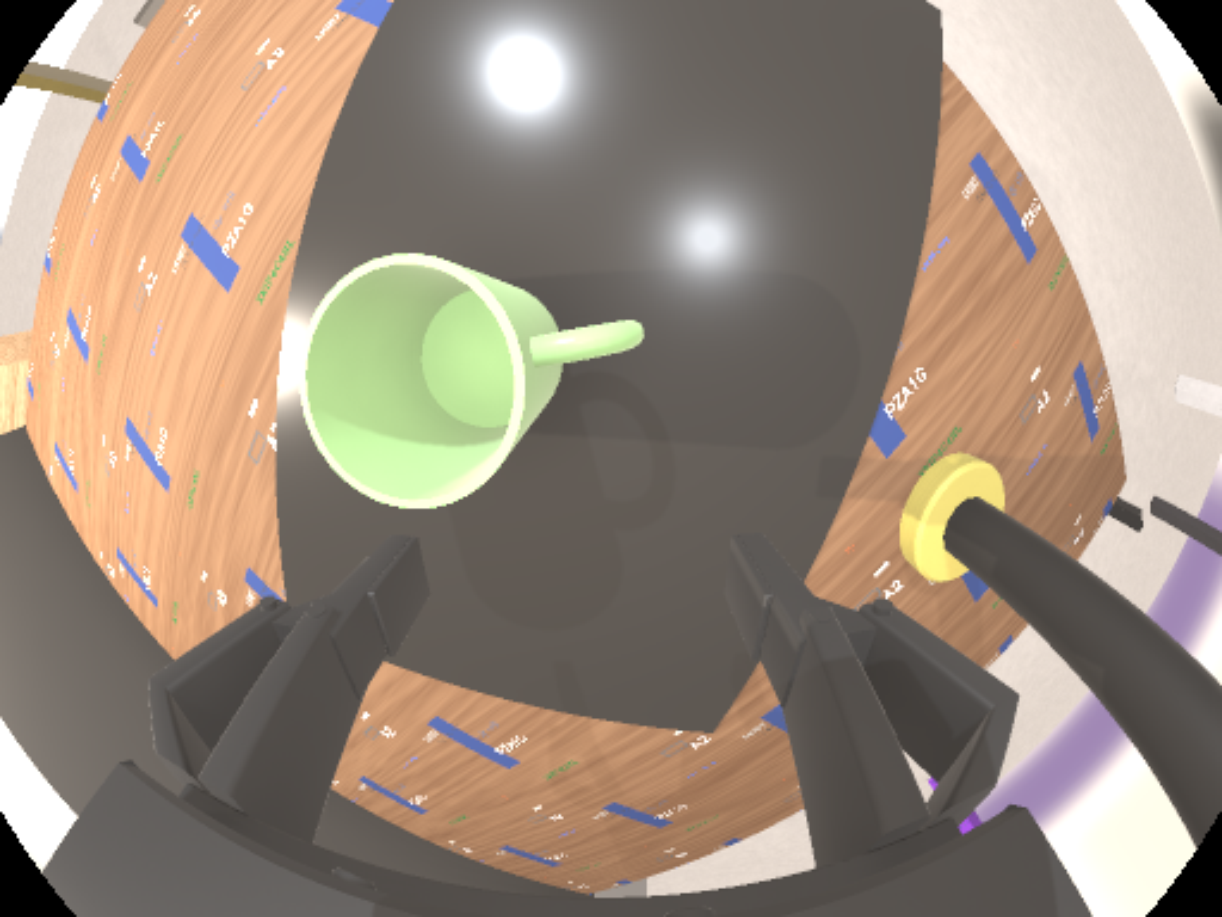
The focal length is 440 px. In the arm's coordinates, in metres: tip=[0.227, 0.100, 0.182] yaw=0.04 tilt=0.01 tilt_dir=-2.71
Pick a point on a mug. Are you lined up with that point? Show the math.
Mug: pixel (433, 376)
Where the gripper would land: (589, 450)
Gap right in the picture ≈ -0.080 m
Gap up in the picture ≈ 0.042 m
Picture right, in the arm's axes = (cos(yaw), sin(yaw)) = (cos(0.04), sin(0.04)) = (0.999, 0.040)
Picture up, in the arm's axes = (-sin(yaw), cos(yaw)) = (-0.040, 0.999)
Move = gap right × picture right + gap up × picture up = -0.080 × (0.999, 0.040) + 0.042 × (-0.040, 0.999) = (-0.082, 0.039) m
New position = tip + move = (0.227, 0.100) + (-0.082, 0.039) = (0.145, 0.139) m
Length of the move = √((-0.082)² + 0.039²) = 0.091 m
Lined up (within 0.02 m)? 0.091 ≥ 0.02, so no
